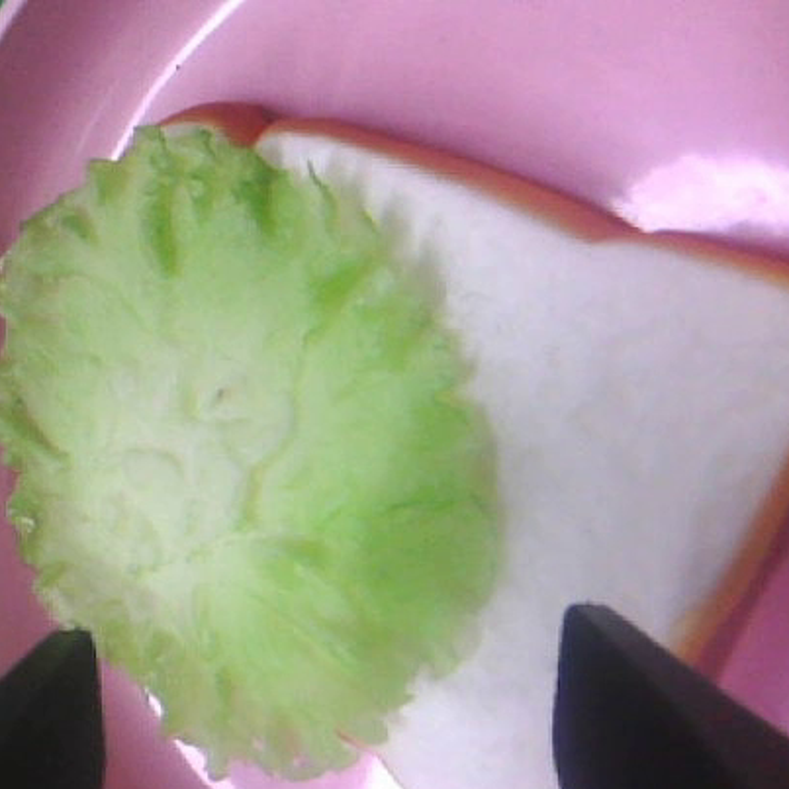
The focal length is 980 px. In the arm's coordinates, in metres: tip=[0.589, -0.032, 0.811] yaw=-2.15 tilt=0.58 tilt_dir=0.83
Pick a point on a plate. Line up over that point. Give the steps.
Plate: at (768, 126)
Going straight down, the gripper lands at: (442, 579)
Offset right in the picture ≈ 0.034 m
Offset up in the picture ≈ 0.067 m
Picture right, in the arm's axes = (cos(yaw), sin(yaw)) = (cos(-2.15), sin(-2.15)) = (-0.547, -0.837)
Picture up, in the arm's axes = (-sin(yaw), cos(yaw)) = (0.837, -0.547)
Move = offset right × picture right + offset up × picture up = 0.034 × (-0.547, -0.837) + 0.067 × (0.837, -0.547) = (0.037, -0.065) m
Goal = tip + move = (0.589, -0.032) + (0.037, -0.065) = (0.626, -0.097) m
Length of the move = √(0.037² + (-0.065)²) = 0.075 m
Lined up before the move (within 0.02 m)? 0.075 ≥ 0.02, so no
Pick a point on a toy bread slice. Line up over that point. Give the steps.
Toy bread slice: at (658, 376)
Going straight down, the gripper lands at: (442, 579)
Offset right in the picture ≈ 0.027 m
Offset up in the picture ≈ 0.035 m
Picture right, in the arm's axes = (cos(yaw), sin(yaw)) = (cos(-2.15), sin(-2.15)) = (-0.547, -0.837)
Picture up, in the arm's axes = (-sin(yaw), cos(yaw)) = (0.837, -0.547)
Move = offset right × picture right + offset up × picture up = 0.027 × (-0.547, -0.837) + 0.035 × (0.837, -0.547) = (0.015, -0.042) m
Goal = tip + move = (0.589, -0.032) + (0.015, -0.042) = (0.604, -0.074) m
Length of the move = √(0.015² + (-0.042)²) = 0.045 m
Lined up before the move (within 0.02 m)? 0.045 ≥ 0.02, so no
